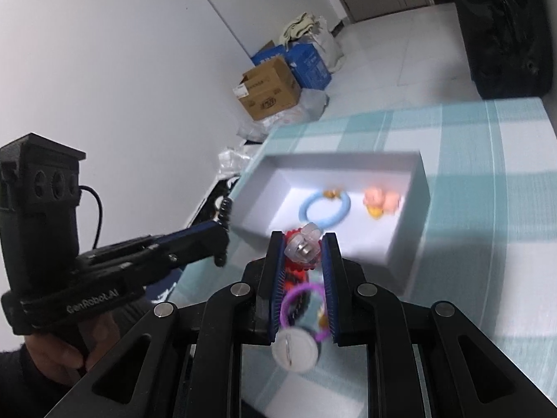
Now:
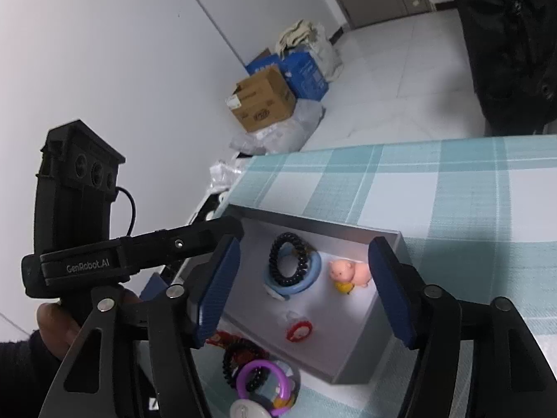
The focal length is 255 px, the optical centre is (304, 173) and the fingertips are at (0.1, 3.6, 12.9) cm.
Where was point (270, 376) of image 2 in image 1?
[313, 298]
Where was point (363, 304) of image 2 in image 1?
[392, 223]
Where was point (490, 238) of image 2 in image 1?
[488, 172]
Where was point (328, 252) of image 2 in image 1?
[356, 190]
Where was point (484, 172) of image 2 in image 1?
[479, 126]
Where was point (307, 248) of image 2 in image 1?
[336, 189]
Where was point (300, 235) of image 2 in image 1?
[331, 177]
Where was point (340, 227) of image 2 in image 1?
[369, 158]
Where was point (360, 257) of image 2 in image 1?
[388, 186]
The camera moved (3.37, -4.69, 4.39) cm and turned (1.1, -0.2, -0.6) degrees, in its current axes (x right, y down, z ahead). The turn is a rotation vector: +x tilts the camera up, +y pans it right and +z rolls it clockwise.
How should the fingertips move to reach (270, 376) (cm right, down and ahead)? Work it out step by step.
Same point in image 1: (313, 298)
Lens distortion: too large to triangulate
Estimated depth ≈ 16.2 cm
Right of the camera ≈ -2.8 cm
Down from the camera ≈ 16.9 cm
Offset = (right, down, depth) − fingertips = (-2.8, 16.9, 16.2) − (0.1, 3.6, 12.9) = (-2.9, 13.3, 3.3) cm
Would closing now pinch that exact spot? no
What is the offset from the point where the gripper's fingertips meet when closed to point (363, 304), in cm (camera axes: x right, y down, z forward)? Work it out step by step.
Same point in image 1: (392, 223)
Lens distortion: too large to triangulate
Estimated depth ≈ 17.7 cm
Right of the camera ≈ 4.7 cm
Down from the camera ≈ 10.3 cm
Offset = (right, down, depth) − fingertips = (4.7, 10.3, 17.7) − (0.1, 3.6, 12.9) = (4.6, 6.7, 4.8) cm
Would closing now pinch that exact spot? no
